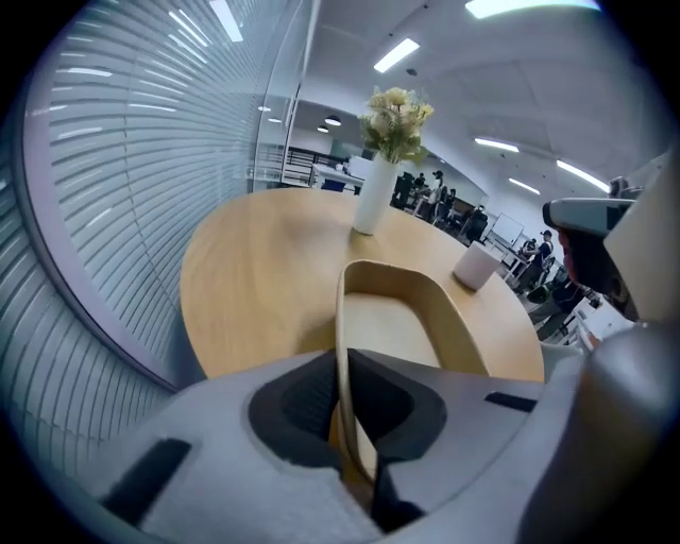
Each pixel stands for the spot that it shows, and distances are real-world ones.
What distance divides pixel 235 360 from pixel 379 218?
1.266ft

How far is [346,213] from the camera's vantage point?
0.522 m

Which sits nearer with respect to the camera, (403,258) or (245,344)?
(245,344)

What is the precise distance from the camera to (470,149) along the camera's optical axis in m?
3.577

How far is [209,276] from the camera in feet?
0.557

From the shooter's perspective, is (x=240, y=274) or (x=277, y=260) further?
(x=277, y=260)

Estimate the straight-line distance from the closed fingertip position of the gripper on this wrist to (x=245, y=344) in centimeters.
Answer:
9.6

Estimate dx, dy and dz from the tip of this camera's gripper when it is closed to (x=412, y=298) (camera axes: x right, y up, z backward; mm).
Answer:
(70, 24, -54)

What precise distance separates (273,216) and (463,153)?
6.482m

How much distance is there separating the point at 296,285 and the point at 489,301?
45.0cm

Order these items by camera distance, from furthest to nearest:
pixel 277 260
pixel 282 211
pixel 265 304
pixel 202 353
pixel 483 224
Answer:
pixel 483 224, pixel 282 211, pixel 277 260, pixel 265 304, pixel 202 353

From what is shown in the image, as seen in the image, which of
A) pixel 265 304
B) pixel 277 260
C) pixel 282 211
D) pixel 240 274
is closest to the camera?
pixel 265 304

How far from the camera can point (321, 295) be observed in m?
0.200

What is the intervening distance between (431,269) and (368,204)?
21.5 cm

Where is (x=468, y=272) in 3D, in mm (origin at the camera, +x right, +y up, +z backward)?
(309, -3, -329)

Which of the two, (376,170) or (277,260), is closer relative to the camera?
(277,260)

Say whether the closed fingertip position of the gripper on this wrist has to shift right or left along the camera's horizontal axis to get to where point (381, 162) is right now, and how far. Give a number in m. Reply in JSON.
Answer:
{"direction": "right", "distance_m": 0.080}

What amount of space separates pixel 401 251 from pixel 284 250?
27.5 cm

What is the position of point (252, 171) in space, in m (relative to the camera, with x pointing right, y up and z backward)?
(-0.579, 0.655, -0.875)

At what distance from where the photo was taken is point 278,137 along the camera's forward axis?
1578 mm

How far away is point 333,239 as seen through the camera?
33.3cm

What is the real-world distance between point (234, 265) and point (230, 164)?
2.154ft

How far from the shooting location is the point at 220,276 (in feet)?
0.575

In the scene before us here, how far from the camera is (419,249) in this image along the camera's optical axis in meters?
0.435

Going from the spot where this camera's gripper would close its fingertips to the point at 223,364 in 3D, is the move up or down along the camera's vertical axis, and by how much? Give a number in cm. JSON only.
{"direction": "down", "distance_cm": 2.5}

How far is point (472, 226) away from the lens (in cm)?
365.0

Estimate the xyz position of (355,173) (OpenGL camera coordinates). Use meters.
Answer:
(0.193, 1.268, -1.889)
